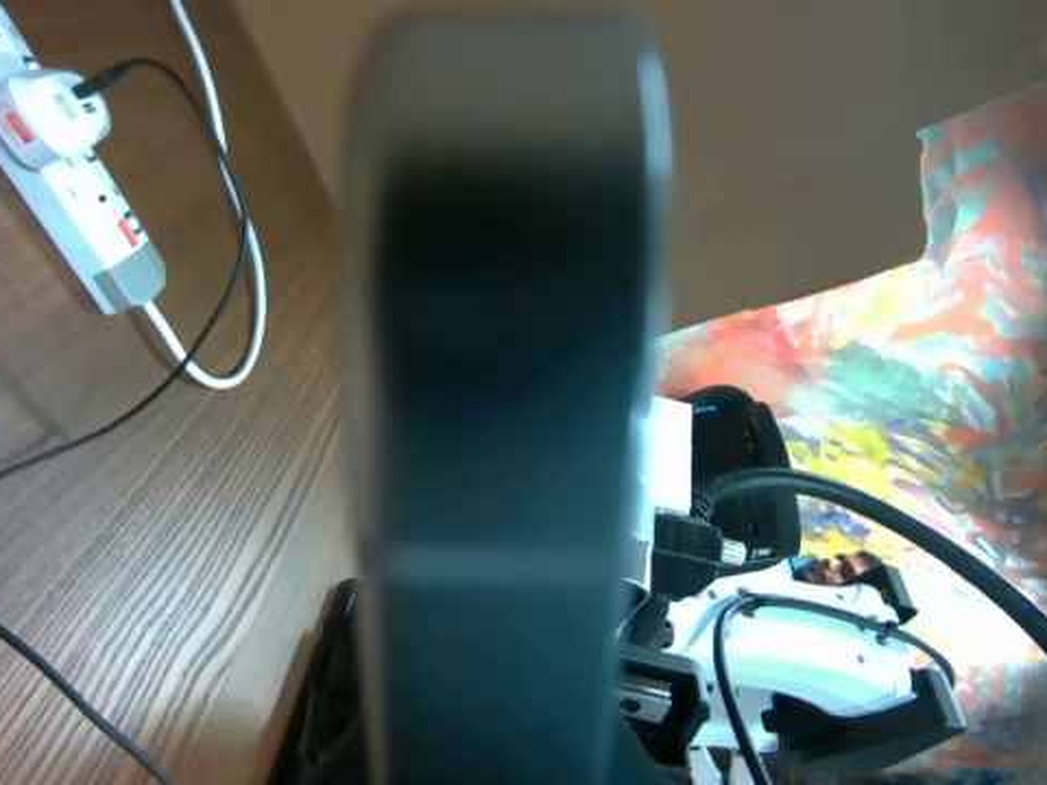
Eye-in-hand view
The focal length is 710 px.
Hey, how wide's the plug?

Approximately 5.0 cm.

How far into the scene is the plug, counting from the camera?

Around 40.4 cm.

